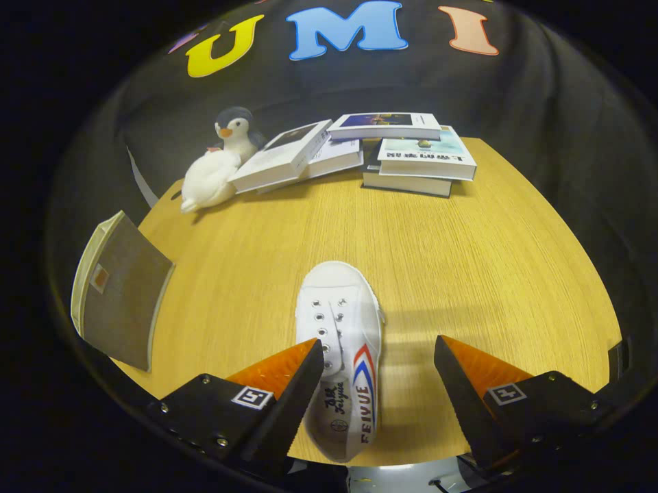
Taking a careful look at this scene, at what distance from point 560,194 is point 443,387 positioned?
0.673 meters

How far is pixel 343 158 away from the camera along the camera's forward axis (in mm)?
400

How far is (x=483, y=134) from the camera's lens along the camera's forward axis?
53.6 centimetres

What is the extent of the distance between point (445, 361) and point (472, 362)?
0.080 feet

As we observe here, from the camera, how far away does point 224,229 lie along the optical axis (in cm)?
42.1

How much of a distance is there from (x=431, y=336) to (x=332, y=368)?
0.400 feet

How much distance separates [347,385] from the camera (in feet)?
0.472

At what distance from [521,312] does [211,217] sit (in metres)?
0.603

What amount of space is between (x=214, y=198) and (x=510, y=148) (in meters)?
0.895

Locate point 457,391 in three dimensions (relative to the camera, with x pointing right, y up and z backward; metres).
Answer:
(0.061, -0.087, -0.078)

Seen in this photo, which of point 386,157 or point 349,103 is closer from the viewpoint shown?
point 386,157

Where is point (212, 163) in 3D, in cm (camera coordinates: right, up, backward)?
(-27.7, 21.4, -43.4)

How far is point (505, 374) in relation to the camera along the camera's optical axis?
0.219 feet

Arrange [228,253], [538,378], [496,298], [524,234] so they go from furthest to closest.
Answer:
[228,253] > [524,234] > [496,298] > [538,378]

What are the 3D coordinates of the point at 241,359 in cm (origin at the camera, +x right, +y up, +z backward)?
(-12.0, -15.9, -23.7)

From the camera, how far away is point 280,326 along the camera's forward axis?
25.9cm

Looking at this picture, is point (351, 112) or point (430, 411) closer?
point (430, 411)

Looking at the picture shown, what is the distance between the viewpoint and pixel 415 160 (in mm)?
324

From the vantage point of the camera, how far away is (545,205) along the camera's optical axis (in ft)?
0.957

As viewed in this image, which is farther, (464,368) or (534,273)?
(534,273)

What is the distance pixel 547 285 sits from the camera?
0.642 ft

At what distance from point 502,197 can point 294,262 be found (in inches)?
15.75

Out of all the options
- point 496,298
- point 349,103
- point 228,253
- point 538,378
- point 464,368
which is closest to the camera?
point 538,378
